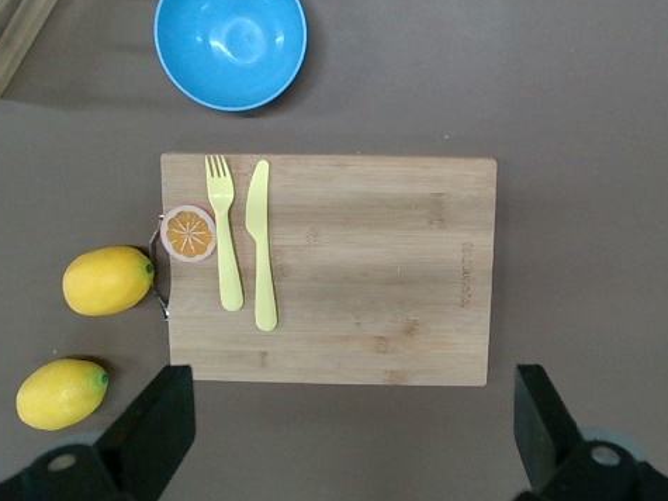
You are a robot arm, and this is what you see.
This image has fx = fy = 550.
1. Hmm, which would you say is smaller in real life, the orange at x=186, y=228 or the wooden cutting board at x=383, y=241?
The orange.
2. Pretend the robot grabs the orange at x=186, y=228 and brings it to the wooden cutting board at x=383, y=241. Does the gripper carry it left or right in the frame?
Right.
